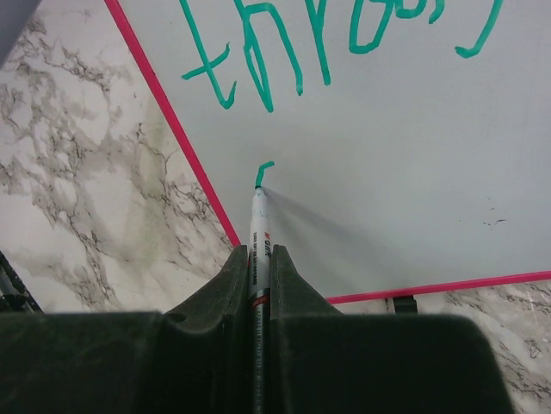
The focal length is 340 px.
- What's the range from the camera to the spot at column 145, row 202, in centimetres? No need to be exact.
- Roughly 32cm from the viewpoint.
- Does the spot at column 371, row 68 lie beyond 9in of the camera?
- no
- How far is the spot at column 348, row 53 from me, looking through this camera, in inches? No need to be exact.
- Approximately 6in.
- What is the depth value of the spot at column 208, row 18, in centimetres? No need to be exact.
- Maybe 15cm.
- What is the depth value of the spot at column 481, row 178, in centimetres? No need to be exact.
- Maybe 17cm.
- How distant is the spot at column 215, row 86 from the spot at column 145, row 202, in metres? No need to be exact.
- Approximately 0.19m.
